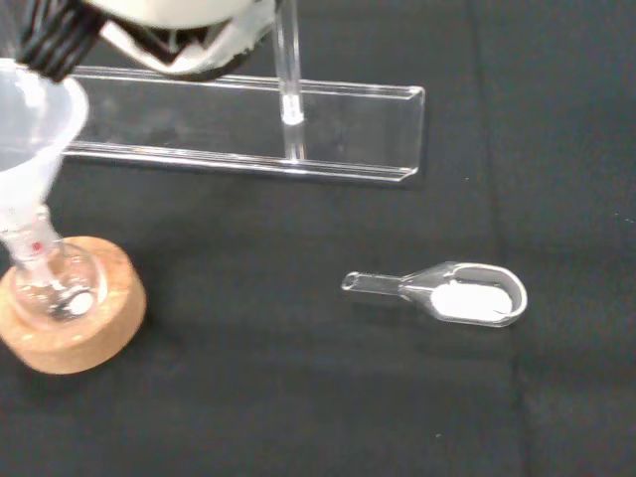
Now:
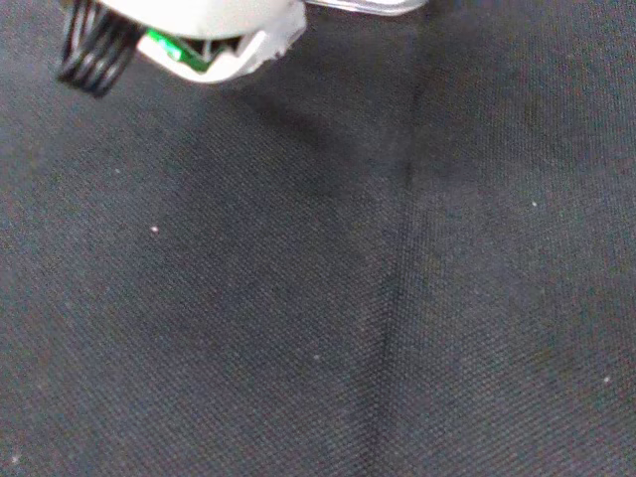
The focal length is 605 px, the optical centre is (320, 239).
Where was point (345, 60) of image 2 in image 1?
[488, 350]
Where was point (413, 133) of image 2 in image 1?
[524, 384]
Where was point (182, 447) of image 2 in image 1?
out of view
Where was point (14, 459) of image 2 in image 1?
out of view
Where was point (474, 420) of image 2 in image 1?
out of view
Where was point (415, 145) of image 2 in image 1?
[526, 390]
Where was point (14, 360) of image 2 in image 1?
out of view
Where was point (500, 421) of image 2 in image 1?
out of view
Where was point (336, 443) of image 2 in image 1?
out of view
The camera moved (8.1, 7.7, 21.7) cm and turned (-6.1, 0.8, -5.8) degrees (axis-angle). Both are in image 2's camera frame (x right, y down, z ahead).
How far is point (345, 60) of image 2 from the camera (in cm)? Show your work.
Match in image 1: (488, 350)
Lens distortion: small
Without the rotation = (488, 350) rotated by (6.1, -0.8, 5.8) degrees = (468, 300)
Disparity in y = 300 - 60 = 240 px
Pixels from centre = 300 - 239 = 61 px
Depth = (focal length * move down - pixels from centre * move ahead) / disparity = (605 * 7.7 - 61 * 21.7) / 240 = (4658.5 - 1323.7) / 240 = 3334.8 / 240 = 13.9 cm
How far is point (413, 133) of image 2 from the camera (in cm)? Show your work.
Match in image 1: (524, 384)
Lens distortion: small
Without the rotation = (524, 384) rotated by (6.1, -0.8, 5.8) degrees = (498, 336)
Disparity in y = 336 - 133 = 203 px
Pixels from centre = 336 - 239 = 97 px
Depth = (focal length * move down - pixels from centre * move ahead) / disparity = (605 * 7.7 - 97 * 21.7) / 203 = (4658.5 - 2104.9) / 203 = 2553.6 / 203 = 12.6 cm
